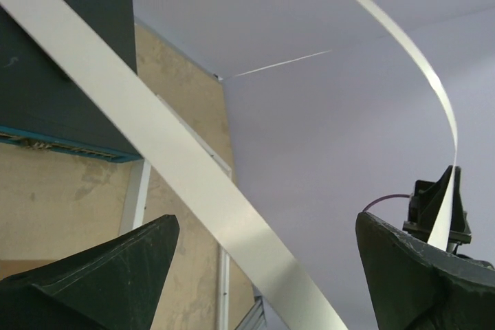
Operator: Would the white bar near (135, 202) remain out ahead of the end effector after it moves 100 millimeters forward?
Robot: yes
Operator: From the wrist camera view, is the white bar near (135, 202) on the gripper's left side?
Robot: yes
